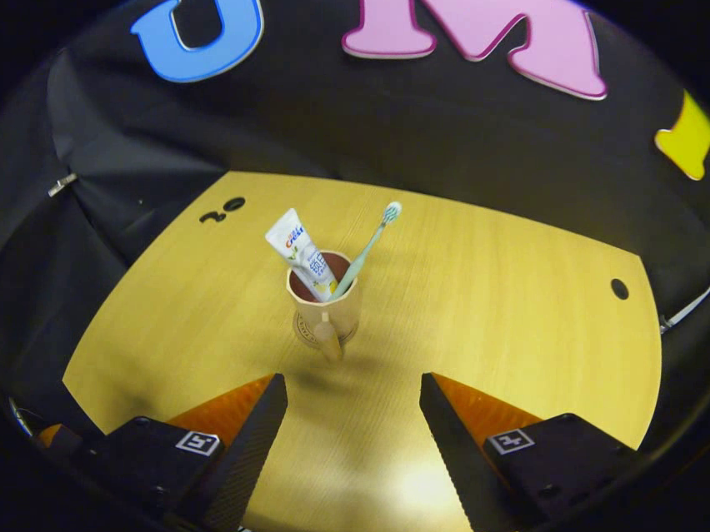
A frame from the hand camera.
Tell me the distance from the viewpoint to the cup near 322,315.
10.7 in
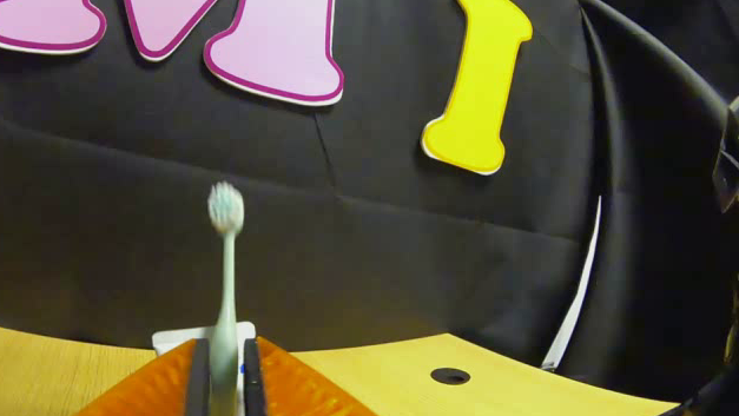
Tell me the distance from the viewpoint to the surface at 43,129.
8.8 in
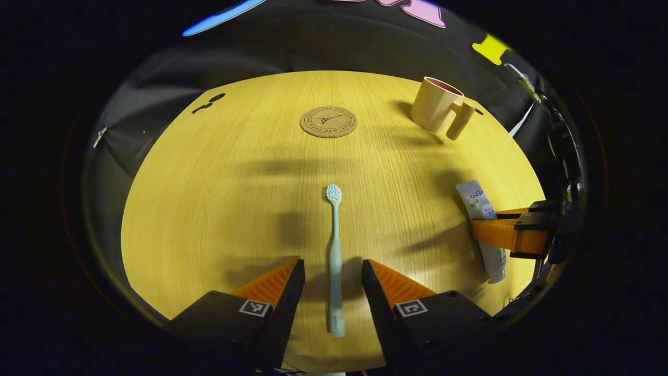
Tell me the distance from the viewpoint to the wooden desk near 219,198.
6.6 in
